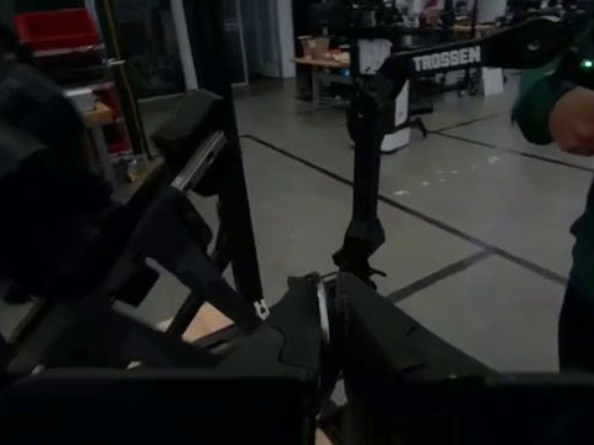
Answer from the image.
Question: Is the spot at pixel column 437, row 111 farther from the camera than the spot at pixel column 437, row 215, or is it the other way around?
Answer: the spot at pixel column 437, row 111

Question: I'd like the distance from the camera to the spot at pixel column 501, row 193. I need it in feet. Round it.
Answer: 11 feet

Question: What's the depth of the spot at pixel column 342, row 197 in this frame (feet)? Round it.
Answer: 11 feet

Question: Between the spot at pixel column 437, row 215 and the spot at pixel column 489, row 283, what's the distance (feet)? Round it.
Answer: 3 feet

